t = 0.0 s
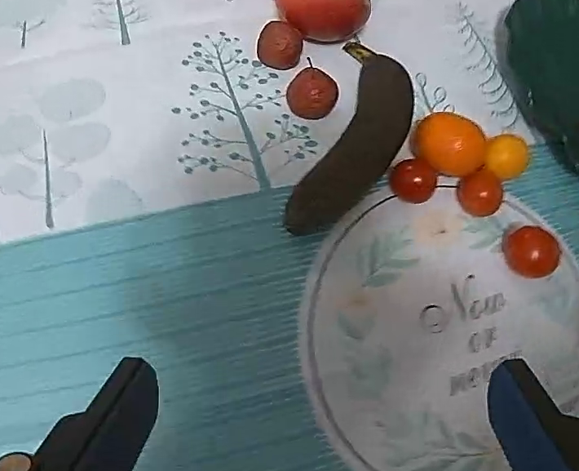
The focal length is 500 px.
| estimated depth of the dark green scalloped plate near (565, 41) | 0.381 metres |
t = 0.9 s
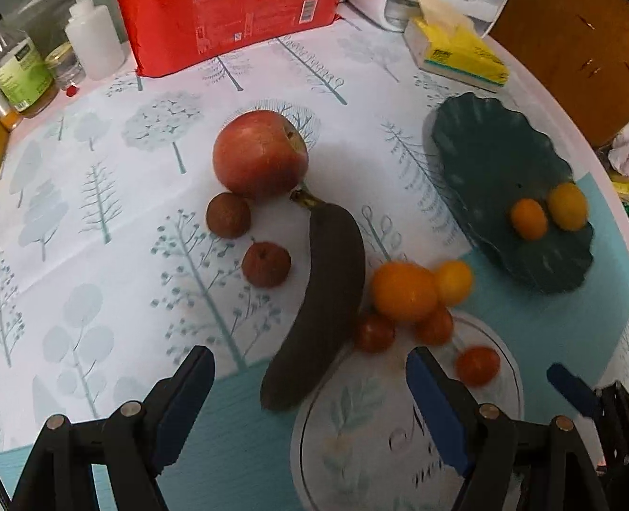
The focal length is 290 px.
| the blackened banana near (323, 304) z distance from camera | 0.168 metres |
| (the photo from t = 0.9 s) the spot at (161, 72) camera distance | 0.253 metres |
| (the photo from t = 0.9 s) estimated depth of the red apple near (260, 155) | 0.167 metres |
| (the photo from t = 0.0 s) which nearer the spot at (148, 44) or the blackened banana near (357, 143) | The blackened banana near (357, 143) |
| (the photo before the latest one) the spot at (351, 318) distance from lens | 0.267 metres |
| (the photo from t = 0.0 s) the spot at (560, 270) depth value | 0.297 metres |
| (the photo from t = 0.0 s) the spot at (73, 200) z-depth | 0.270 metres |
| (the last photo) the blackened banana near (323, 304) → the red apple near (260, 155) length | 0.097 metres |
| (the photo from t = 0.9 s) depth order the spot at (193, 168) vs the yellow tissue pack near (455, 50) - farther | The yellow tissue pack near (455, 50) |
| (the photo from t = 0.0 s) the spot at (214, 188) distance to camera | 0.285 metres |
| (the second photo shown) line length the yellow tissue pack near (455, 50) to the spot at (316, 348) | 0.379 metres |
